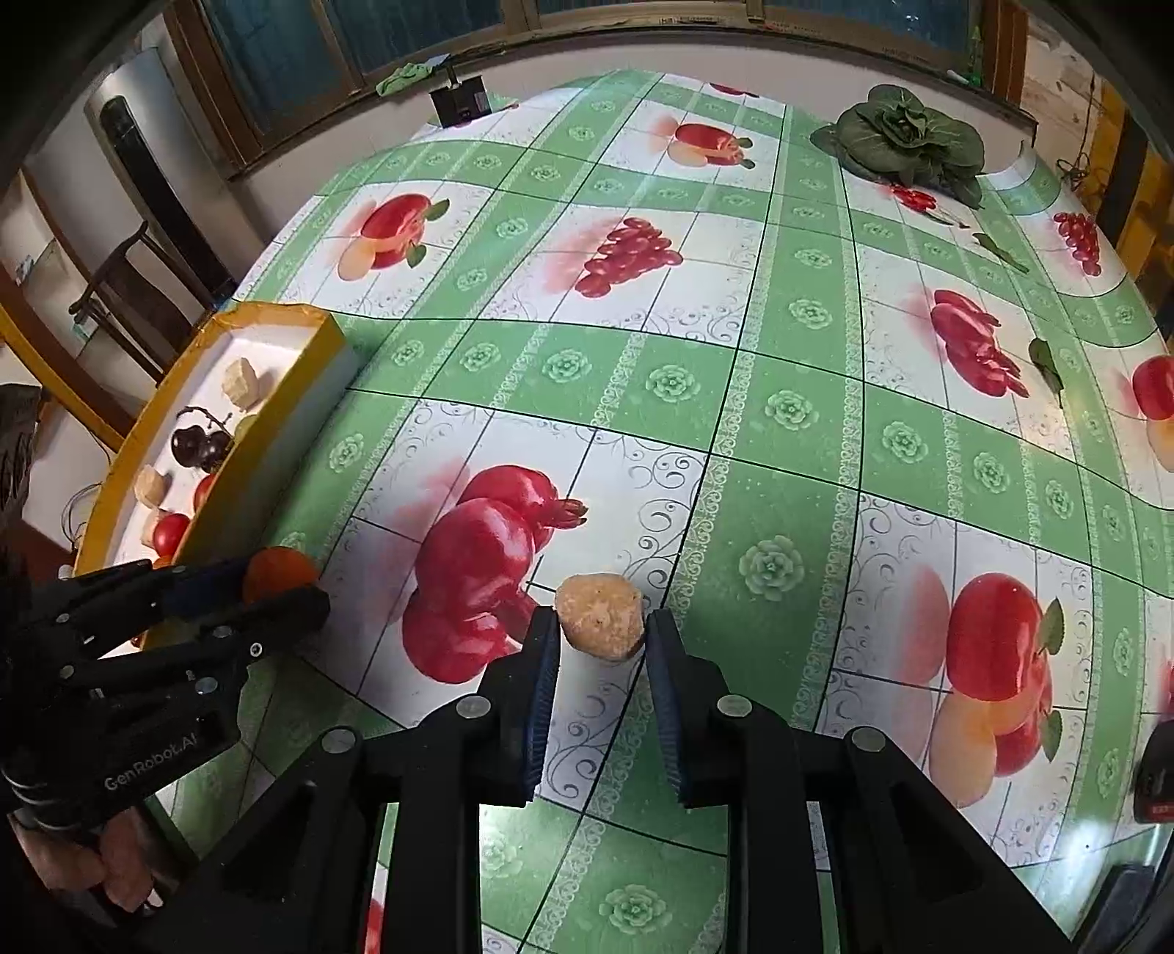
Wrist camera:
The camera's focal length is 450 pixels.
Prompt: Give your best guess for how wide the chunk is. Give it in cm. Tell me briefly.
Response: I'd put it at 2.2 cm.

